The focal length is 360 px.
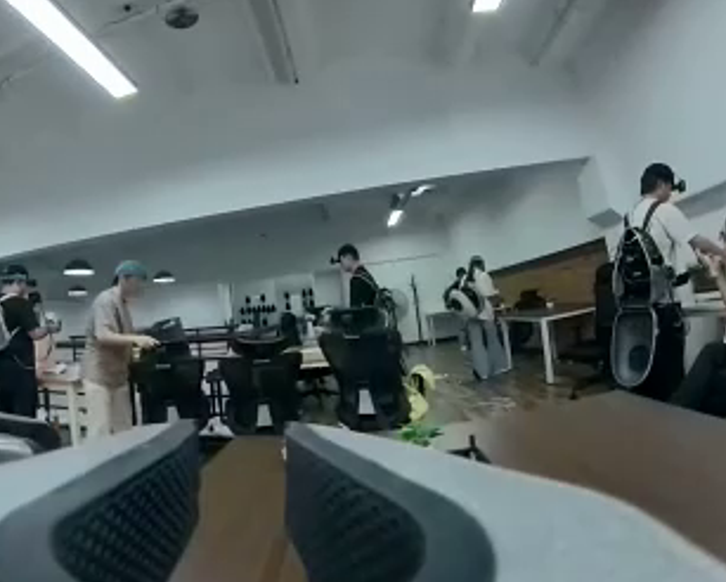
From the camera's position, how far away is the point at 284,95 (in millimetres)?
3187

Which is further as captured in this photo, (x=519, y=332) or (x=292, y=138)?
(x=519, y=332)

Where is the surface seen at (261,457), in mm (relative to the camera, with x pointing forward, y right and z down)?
(893, -247, 451)

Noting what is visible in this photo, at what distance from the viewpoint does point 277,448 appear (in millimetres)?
974

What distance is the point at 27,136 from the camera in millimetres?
2799

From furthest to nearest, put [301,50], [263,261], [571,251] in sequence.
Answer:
[263,261] > [571,251] > [301,50]

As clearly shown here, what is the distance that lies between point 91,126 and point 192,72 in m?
1.535

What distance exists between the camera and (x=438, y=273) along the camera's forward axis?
18.445 feet

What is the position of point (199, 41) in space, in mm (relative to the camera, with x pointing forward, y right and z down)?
(2444, -1297, -2212)

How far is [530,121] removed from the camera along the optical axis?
3.243 m

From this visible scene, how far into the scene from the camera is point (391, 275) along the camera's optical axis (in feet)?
18.252

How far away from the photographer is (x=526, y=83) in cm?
325.2

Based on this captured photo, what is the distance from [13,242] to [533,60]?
6.256 meters

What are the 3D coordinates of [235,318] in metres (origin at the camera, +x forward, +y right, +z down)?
(4.694, -1.722, 0.402)

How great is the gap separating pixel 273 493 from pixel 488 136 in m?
3.418

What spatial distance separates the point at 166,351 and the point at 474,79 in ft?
11.899

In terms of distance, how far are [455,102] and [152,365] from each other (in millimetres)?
3435

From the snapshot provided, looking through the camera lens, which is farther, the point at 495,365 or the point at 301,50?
the point at 495,365

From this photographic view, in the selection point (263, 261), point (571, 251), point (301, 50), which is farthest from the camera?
point (263, 261)

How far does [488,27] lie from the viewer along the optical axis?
284.2cm

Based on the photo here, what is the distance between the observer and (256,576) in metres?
0.437

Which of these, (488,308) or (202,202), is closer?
(202,202)

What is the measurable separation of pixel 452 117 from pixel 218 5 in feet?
7.538
